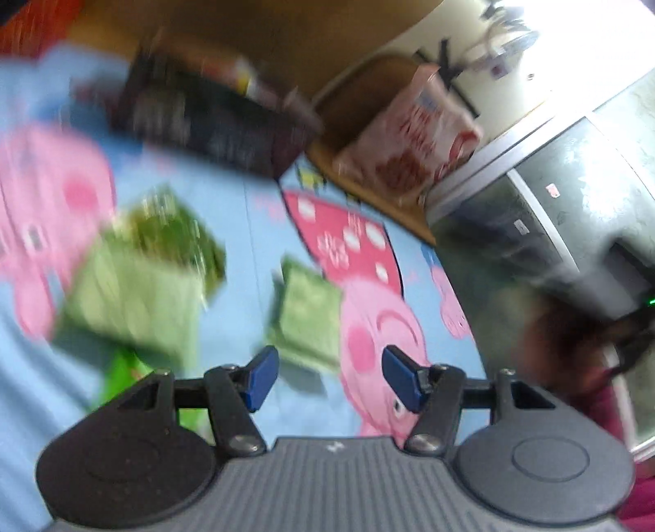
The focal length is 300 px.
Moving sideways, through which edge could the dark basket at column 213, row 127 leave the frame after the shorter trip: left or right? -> left
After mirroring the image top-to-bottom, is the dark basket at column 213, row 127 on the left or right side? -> left
